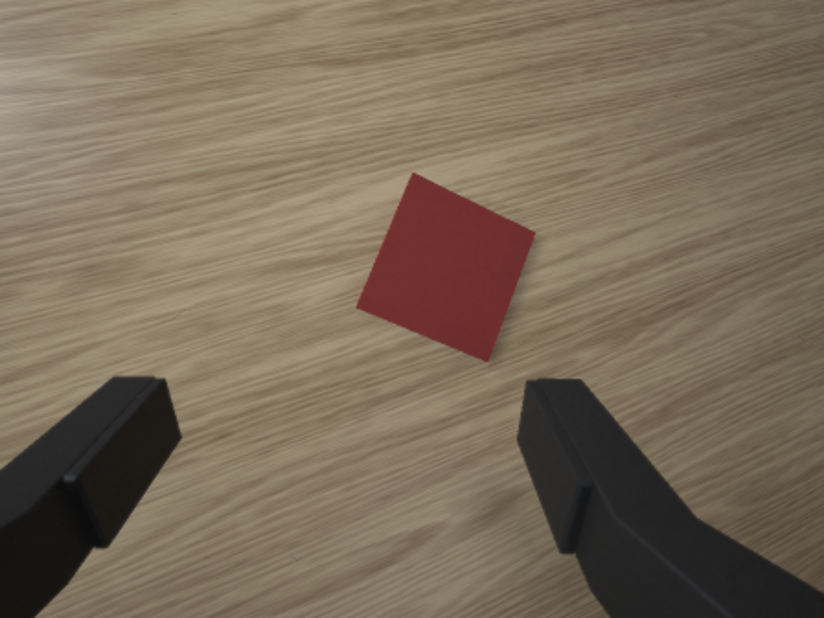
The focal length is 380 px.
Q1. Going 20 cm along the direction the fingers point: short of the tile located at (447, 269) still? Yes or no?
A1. no

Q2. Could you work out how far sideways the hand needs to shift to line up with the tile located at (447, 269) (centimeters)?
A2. 3.4 cm right

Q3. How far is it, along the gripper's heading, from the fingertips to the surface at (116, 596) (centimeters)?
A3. around 2.0 cm

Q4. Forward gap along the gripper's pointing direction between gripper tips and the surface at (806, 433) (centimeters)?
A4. around 9.8 cm

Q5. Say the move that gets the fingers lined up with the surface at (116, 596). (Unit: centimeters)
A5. 9.1 cm left / 10.6 cm down

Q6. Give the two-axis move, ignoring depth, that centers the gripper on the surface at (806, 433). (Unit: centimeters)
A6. 23.4 cm right / 10.1 cm down

